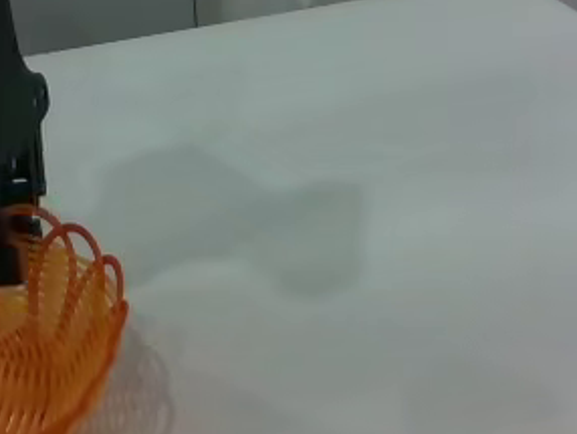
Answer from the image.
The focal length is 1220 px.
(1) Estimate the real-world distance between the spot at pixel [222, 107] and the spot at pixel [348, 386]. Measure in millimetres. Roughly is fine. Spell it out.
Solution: two hundred sixty-two millimetres
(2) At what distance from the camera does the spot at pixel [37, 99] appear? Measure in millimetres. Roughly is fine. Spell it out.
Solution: four hundred ninety-six millimetres
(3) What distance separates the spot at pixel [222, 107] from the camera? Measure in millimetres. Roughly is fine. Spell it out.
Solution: seven hundred eighteen millimetres
